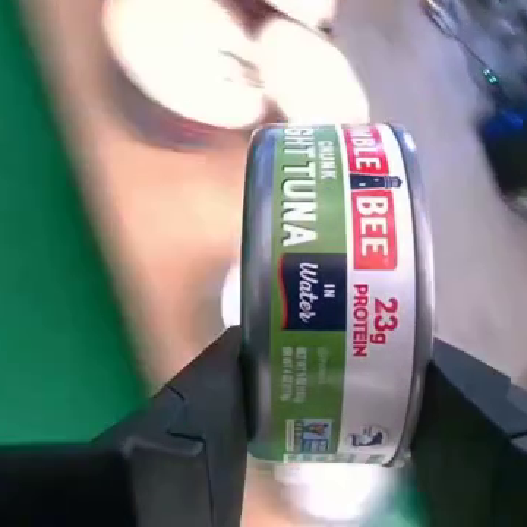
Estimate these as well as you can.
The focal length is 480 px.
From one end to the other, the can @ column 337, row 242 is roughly 6.8 centimeters.
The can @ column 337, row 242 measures 3.4 centimeters across.
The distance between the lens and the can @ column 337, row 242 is 8.4 centimeters.
